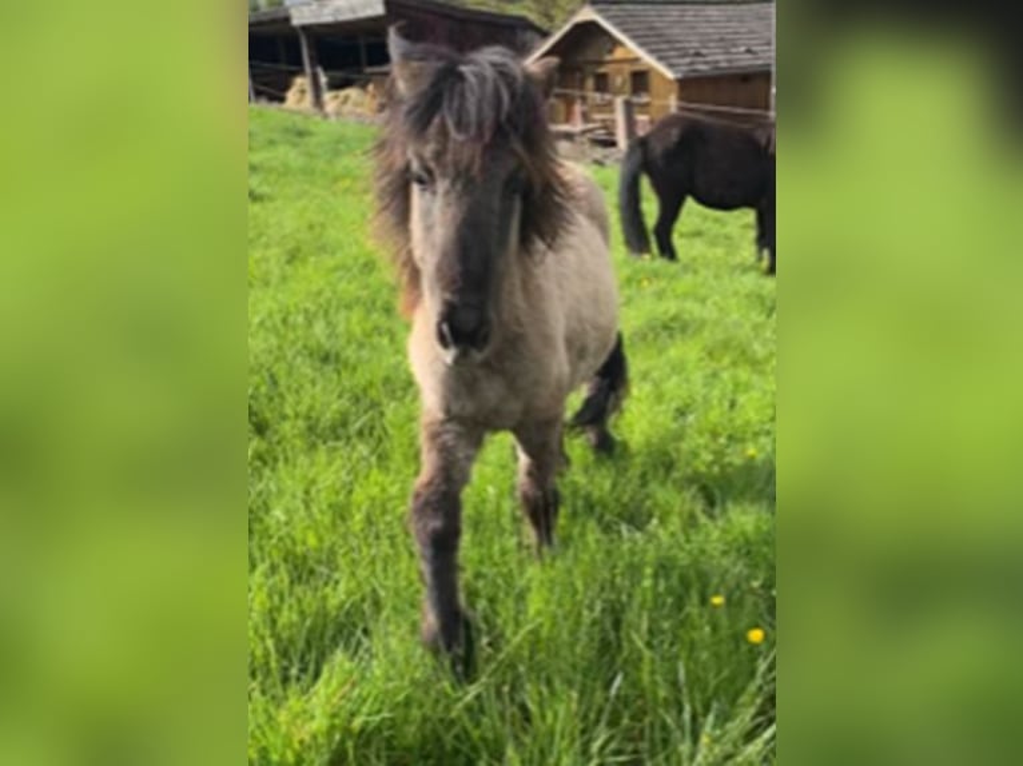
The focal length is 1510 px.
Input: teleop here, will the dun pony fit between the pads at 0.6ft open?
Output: Nope
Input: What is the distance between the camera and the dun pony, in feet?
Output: About 10ft
